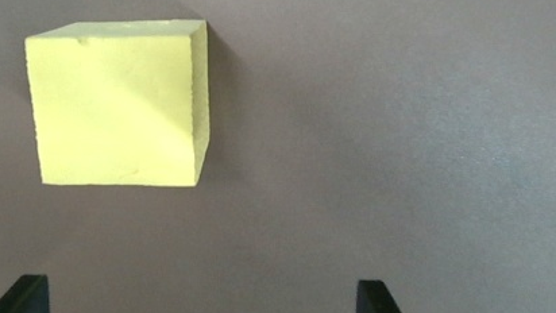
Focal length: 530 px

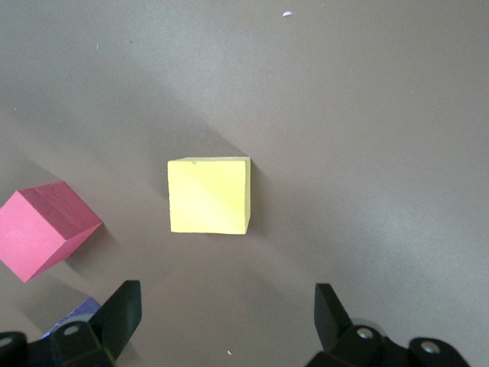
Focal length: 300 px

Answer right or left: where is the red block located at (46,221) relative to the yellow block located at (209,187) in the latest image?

left

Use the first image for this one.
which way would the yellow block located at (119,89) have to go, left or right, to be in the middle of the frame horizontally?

right

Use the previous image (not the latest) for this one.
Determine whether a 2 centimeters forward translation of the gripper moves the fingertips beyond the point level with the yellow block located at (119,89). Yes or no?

no

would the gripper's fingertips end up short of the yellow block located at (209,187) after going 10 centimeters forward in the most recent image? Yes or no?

no

